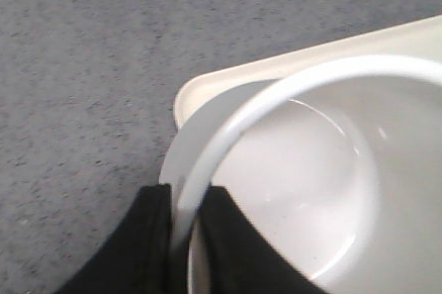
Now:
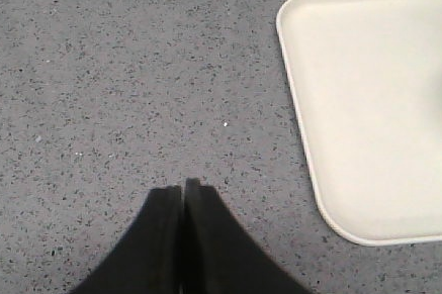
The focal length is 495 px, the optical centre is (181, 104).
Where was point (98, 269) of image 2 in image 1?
on the gripper
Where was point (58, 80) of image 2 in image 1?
out of view
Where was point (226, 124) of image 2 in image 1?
hidden
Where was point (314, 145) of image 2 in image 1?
hidden
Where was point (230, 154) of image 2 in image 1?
hidden
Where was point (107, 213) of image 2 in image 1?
out of view
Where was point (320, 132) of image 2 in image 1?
hidden
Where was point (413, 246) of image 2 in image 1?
out of view
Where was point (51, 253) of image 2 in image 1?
out of view
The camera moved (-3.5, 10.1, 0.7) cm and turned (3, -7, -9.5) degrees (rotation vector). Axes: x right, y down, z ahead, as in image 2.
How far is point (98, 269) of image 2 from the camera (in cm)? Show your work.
Match in image 1: it moves with the camera, so can't triangulate
Depth ~ 8.2 cm
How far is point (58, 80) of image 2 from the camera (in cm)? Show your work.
Match in image 1: out of view, so can't triangulate
Depth ~ 41.0 cm
